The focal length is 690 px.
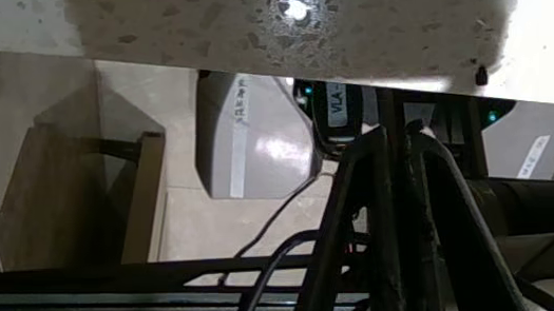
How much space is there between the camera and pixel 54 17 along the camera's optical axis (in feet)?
0.498

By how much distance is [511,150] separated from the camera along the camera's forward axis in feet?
3.169

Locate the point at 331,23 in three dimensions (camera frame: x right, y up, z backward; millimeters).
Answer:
(12, 29, -153)

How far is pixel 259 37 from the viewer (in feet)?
0.510

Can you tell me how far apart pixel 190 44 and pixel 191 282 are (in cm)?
15.9

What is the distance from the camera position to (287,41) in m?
0.156

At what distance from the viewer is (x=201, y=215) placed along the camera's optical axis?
141.1cm

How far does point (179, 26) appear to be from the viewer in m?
0.153

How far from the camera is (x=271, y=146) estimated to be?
1003 mm

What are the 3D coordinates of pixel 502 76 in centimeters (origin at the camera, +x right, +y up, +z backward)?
(5.5, 1.9, -16.4)

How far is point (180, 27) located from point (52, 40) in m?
0.028

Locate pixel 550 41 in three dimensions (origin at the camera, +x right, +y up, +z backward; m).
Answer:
(0.064, 0.027, -0.156)

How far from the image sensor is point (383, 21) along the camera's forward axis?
15.2cm

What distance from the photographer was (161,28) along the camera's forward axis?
15.4 cm
